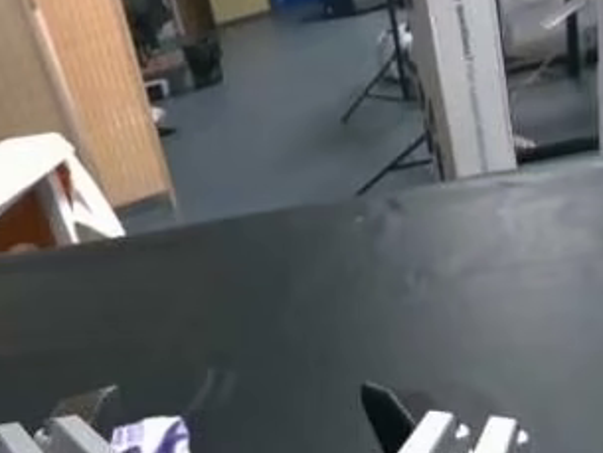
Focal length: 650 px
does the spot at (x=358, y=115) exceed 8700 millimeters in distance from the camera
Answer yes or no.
no
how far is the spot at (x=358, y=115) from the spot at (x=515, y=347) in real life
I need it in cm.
317.4 centimeters
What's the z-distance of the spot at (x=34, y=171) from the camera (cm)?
116.6 centimeters
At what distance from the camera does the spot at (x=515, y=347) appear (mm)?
401 millimeters
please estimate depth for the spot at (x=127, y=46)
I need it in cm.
263.7 centimeters
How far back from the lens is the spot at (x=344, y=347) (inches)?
17.1 inches
